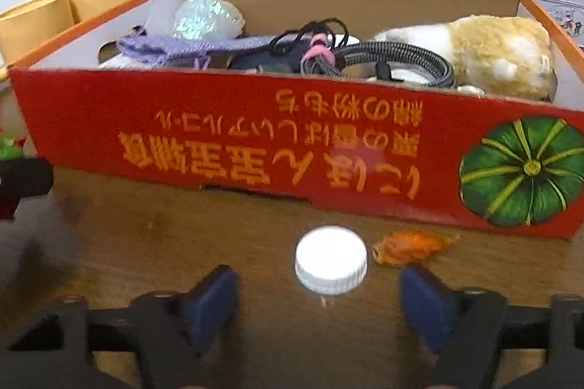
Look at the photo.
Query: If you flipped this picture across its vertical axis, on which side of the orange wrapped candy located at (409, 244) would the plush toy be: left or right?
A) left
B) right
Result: A)
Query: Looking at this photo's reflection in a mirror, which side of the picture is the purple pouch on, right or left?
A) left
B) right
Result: B)
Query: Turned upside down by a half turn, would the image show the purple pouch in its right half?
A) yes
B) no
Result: A)
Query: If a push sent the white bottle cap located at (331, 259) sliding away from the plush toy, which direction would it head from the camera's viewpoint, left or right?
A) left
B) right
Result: A)
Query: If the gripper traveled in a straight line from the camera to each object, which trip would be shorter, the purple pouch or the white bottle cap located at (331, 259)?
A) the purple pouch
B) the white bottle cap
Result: B)
